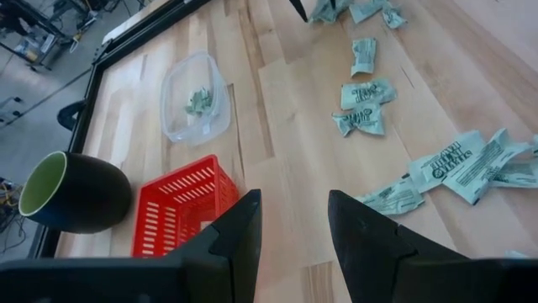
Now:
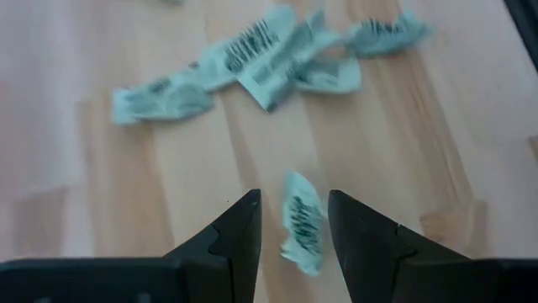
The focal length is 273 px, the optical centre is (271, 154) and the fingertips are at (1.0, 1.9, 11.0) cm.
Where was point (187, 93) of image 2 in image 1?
[407, 195]
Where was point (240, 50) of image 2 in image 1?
[442, 164]
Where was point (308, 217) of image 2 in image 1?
out of view
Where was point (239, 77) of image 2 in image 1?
[445, 181]
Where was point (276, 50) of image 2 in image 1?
[473, 160]
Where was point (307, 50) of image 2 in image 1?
[499, 158]
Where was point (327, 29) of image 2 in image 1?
[513, 141]
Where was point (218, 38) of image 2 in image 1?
[419, 157]
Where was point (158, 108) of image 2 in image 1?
[388, 207]
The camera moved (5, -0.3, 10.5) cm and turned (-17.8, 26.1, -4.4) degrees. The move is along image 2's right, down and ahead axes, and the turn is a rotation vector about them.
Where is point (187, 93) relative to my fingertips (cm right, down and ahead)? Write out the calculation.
Match in image 1: (407, 195)
Lens distortion: small
Corrected for the turn = (407, 195) rotated by (17.8, -26.1, 4.4) degrees = (272, 113)
Parallax in x = 272 − 187 = 85 px
Pixels from centre = 272 − 271 = 1 px
Depth = (focal length × move right − pixels from centre × move ahead) ÷ parallax = (273 × 5 − 1 × 10.5) ÷ 85 = (1365 − 10.5) ÷ 85 = 1354.5 ÷ 85 = 15.9 cm
Right of the camera = (x − centre x) × depth ÷ focal length = (187 − 271) × 15.9 ÷ 273 = -4.9 cm
Down from the camera = (y − centre y) × depth ÷ focal length = (93 − 154) × 15.9 ÷ 273 = -3.6 cm
Offset = (right, down, depth) − fingertips = (-4.9, -3.6, 15.9) − (1.0, 1.9, 11.0) = (-5.9, -5.5, 4.9) cm
Would closing now pinch that exact spot? no
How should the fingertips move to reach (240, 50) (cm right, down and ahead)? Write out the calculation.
Match in image 1: (442, 164)
Lens distortion: small
Corrected for the turn = (442, 164) rotated by (17.8, -26.1, 4.4) degrees = (303, 88)
Parallax in x = 303 − 240 = 63 px
Pixels from centre = 303 − 271 = 32 px
Depth = (focal length × move right − pixels from centre × move ahead) ÷ parallax = (273 × 5 − 32 × 10.5) ÷ 63 = (1365 − 336) ÷ 63 = 1029 ÷ 63 = 16.3 cm
Right of the camera = (x − centre x) × depth ÷ focal length = (240 − 271) × 16.3 ÷ 273 = -1.9 cm
Down from the camera = (y − centre y) × depth ÷ focal length = (50 − 154) × 16.3 ÷ 273 = -6.2 cm
Offset = (right, down, depth) − fingertips = (-1.9, -6.2, 16.3) − (1.0, 1.9, 11.0) = (-2.9, -8.1, 5.3) cm
Would closing now pinch that exact spot? no
